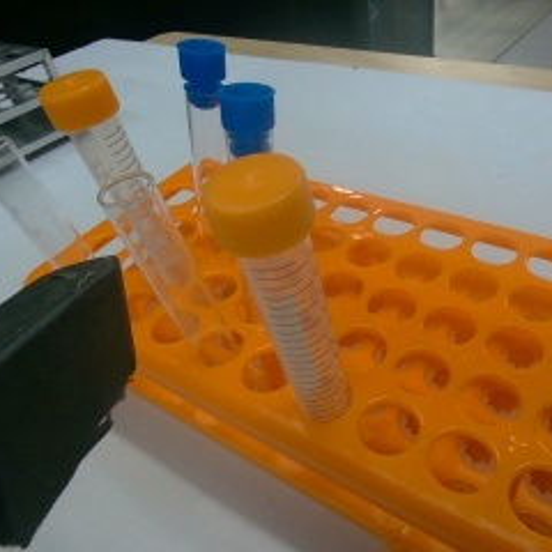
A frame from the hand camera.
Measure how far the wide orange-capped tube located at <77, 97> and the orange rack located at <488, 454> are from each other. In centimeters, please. 15.8 cm.
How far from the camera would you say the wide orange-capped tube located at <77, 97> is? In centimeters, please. 14.8 cm.
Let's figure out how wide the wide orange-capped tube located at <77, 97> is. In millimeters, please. 20 mm.
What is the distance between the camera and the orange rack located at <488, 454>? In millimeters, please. 140 mm.
